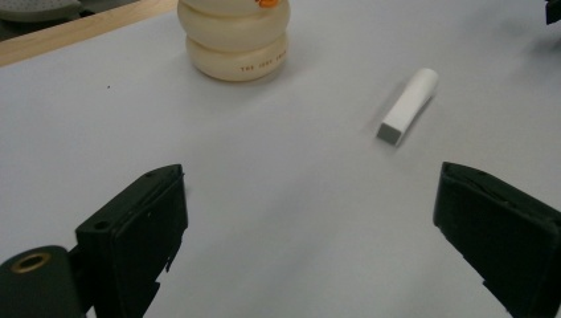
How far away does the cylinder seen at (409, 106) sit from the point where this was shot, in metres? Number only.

0.243

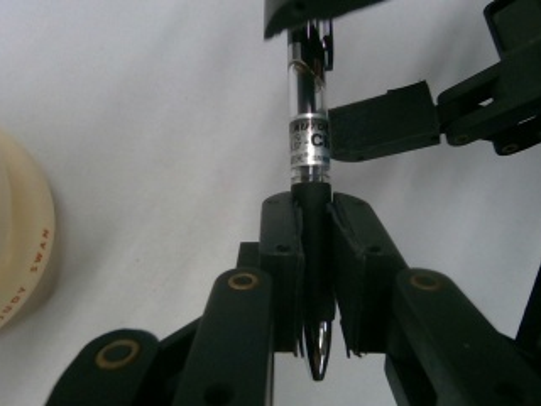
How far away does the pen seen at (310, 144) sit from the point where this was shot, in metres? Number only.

0.096

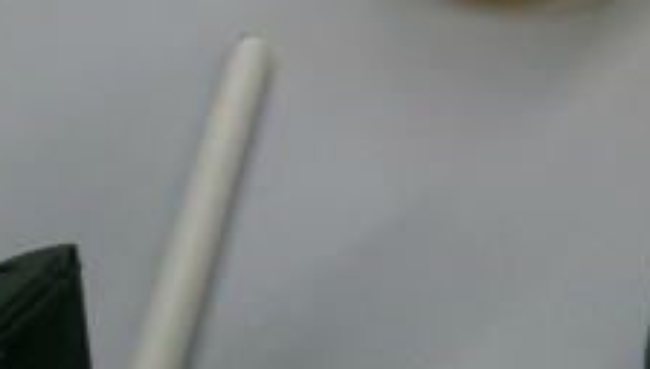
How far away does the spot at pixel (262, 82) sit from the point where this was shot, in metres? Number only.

0.199

